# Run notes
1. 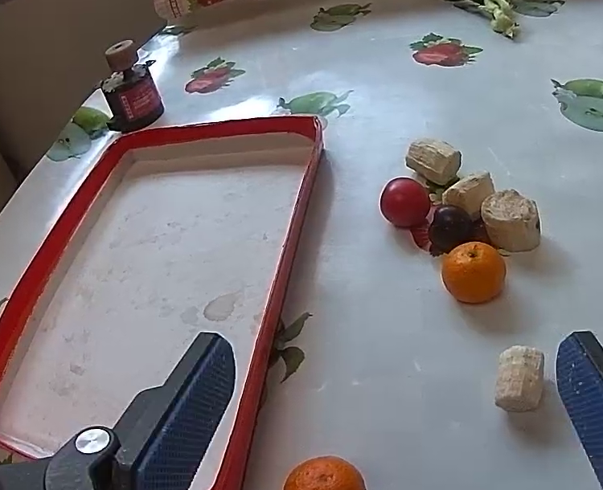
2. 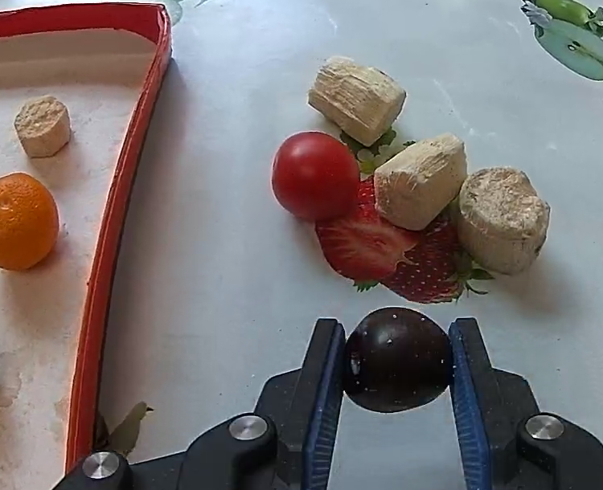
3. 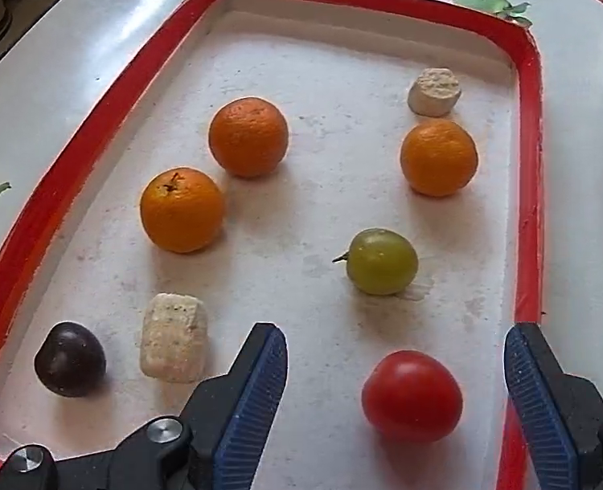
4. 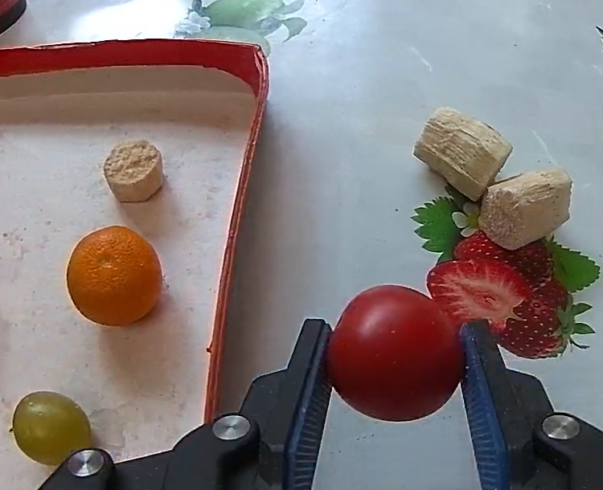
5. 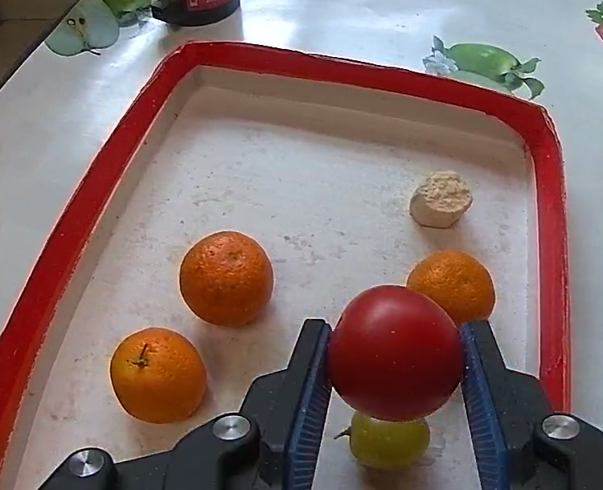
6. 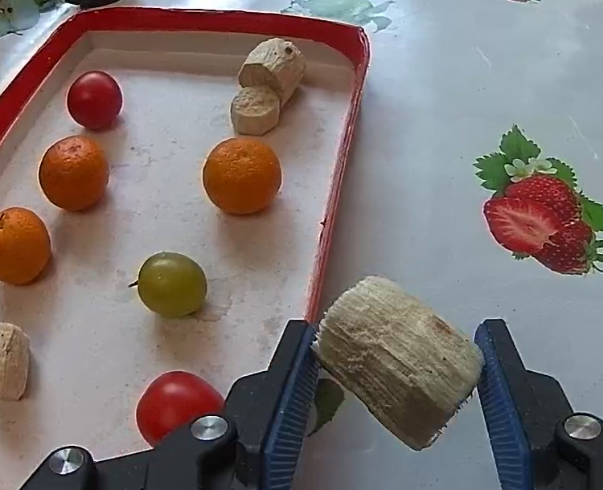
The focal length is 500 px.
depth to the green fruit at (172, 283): 187 millimeters
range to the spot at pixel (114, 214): 230 millimeters
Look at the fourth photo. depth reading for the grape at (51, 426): 138 millimeters
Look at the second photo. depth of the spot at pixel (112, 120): 207 millimeters
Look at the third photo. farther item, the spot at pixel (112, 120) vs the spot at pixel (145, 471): The spot at pixel (112, 120)
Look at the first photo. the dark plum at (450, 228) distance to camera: 288 millimeters
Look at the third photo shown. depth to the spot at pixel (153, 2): 315 millimeters
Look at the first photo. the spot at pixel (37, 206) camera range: 435 millimeters
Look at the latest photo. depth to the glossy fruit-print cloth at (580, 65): 292 millimeters
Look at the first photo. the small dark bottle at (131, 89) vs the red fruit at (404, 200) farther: The small dark bottle
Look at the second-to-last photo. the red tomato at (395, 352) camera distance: 102 millimeters
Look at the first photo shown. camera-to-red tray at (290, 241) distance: 303 millimeters
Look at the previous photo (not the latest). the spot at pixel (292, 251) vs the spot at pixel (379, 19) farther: The spot at pixel (379, 19)
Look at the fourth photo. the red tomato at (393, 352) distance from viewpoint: 103 millimeters
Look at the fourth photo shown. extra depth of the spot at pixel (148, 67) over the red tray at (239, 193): 55 millimeters
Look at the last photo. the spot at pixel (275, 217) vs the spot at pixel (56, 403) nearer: The spot at pixel (56, 403)
